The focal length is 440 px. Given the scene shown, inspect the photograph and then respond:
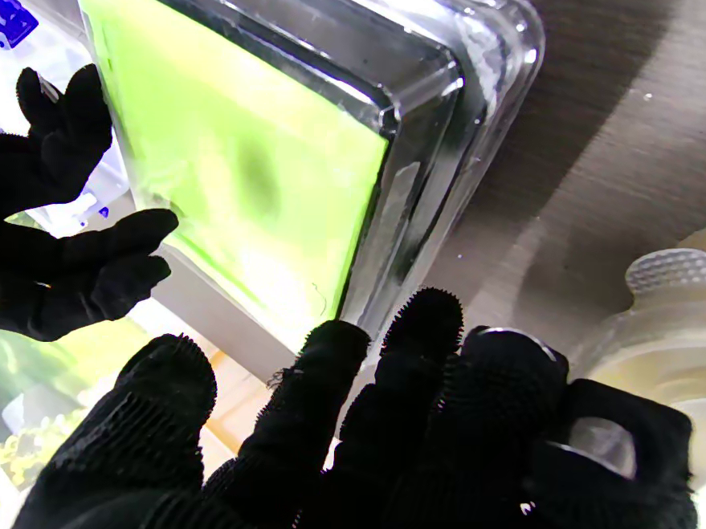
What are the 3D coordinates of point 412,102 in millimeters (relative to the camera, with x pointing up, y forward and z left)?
(32, 91, -12)

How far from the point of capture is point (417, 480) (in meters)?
0.09

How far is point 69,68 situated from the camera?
256 mm

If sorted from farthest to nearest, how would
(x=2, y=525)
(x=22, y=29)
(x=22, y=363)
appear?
(x=22, y=363), (x=2, y=525), (x=22, y=29)

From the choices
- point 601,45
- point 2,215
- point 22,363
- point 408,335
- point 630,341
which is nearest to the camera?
point 630,341

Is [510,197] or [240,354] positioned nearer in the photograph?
[510,197]

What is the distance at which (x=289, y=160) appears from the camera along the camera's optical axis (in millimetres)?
117

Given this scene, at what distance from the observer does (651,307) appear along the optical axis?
0.295 feet

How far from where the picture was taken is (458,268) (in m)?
0.18

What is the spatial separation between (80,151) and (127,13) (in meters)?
0.08

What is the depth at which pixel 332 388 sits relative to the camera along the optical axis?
0.462ft

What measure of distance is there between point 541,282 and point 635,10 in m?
0.09

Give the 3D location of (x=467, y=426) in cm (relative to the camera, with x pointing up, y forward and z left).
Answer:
(-3.5, 9.5, -2.4)

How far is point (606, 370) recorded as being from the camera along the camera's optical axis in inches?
3.71

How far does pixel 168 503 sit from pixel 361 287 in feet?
0.28

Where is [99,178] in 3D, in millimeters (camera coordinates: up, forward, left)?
(61, 299, 179)

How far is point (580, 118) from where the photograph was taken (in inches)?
4.92

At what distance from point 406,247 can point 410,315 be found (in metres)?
0.02

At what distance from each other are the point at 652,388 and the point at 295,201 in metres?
0.09

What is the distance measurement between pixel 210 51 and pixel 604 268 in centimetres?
13.2

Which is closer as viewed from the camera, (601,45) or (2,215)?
(601,45)

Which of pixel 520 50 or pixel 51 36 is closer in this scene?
pixel 520 50

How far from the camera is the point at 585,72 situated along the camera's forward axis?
118 millimetres
